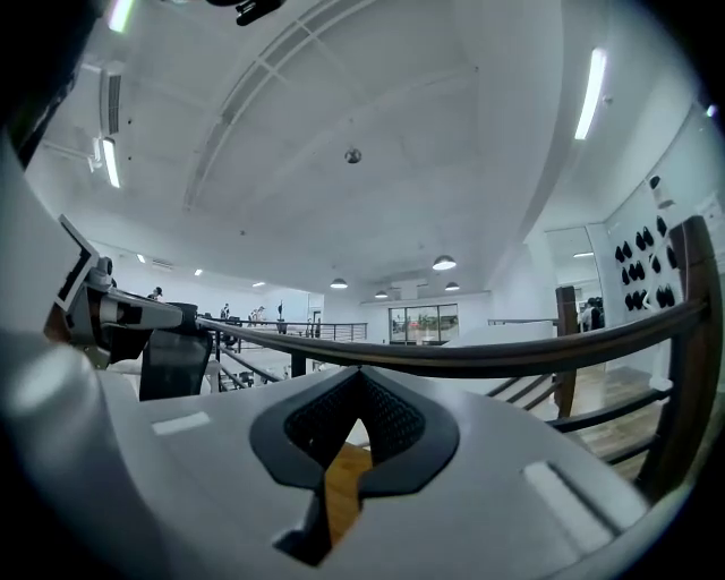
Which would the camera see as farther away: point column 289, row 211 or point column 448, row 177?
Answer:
Point column 289, row 211.
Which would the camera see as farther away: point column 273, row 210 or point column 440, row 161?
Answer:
Point column 273, row 210.
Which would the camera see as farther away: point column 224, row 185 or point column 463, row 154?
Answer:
Point column 224, row 185.
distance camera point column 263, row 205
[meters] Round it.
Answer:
3.1 metres.
